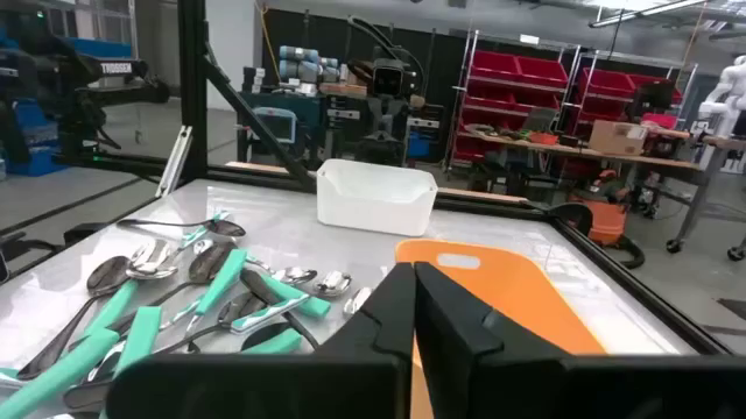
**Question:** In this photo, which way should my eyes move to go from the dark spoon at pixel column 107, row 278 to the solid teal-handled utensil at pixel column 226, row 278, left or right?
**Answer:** right

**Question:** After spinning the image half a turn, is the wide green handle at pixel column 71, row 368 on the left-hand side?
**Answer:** no

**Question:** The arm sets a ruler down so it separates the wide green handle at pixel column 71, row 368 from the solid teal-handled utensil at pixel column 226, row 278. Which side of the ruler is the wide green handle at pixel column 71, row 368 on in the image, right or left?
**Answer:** left

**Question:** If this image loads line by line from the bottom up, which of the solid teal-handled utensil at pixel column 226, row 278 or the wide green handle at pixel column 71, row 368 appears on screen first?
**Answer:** the wide green handle

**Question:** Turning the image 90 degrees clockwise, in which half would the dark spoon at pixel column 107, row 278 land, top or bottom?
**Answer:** top

